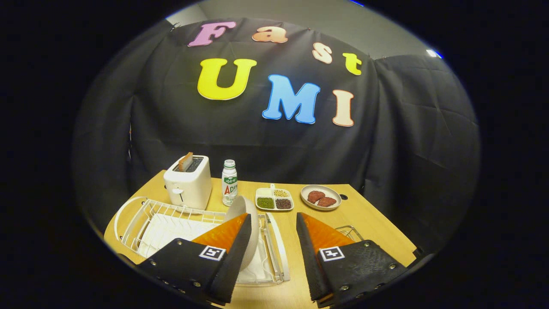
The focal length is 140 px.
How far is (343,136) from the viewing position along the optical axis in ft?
2.82

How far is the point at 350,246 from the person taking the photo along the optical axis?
0.211ft

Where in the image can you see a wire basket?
(350, 231)

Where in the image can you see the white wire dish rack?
[148, 216]

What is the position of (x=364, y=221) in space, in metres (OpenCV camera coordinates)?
(0.357, 0.288, 0.441)

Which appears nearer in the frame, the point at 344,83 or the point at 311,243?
the point at 311,243

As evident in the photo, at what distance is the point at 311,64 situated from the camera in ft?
2.23

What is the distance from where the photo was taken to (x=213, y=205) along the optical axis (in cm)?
43.8

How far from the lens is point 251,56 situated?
0.59 meters

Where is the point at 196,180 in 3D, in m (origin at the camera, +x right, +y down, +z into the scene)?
(-0.235, 0.066, 0.356)

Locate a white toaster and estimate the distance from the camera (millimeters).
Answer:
(188, 182), 337 millimeters

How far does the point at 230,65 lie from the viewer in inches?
23.04

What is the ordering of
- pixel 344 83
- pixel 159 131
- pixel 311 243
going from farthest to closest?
1. pixel 344 83
2. pixel 159 131
3. pixel 311 243

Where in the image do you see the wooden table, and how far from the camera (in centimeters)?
[365,214], 48.9 centimeters

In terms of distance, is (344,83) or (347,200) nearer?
(347,200)

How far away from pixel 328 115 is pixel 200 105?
2.494 feet

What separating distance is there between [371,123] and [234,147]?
3.167 feet

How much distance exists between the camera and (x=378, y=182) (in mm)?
841

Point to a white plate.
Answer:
(244, 206)

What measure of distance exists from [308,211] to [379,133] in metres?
0.86

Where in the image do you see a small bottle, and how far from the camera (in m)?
[229,182], 0.431 m

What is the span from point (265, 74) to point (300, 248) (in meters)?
0.92

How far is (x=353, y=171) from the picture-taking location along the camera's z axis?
926 mm
